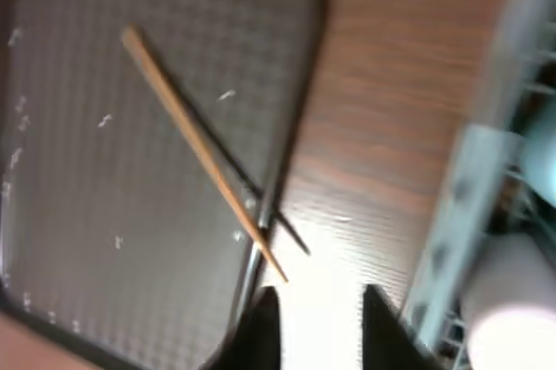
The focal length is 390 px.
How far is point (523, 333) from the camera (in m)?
0.169
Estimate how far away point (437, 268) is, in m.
0.195
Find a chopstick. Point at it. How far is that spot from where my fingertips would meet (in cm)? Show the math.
Where the fingertips would meet: at (326, 317), depth ~ 9.5 cm
Chopstick: at (137, 50), depth ~ 31.5 cm
Forward = object depth - fingertip depth = 31.5 - 9.5 = 22.0 cm
Right of the fingertips ~ -15.6 cm
Down from the fingertips ~ -13.9 cm
Distance = sqrt(forward**2 + right**2 + down**2) = sqrt(22.0**2 + (-15.6)**2 + (-13.9)**2) = 30.3 cm
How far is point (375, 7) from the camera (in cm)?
26.1
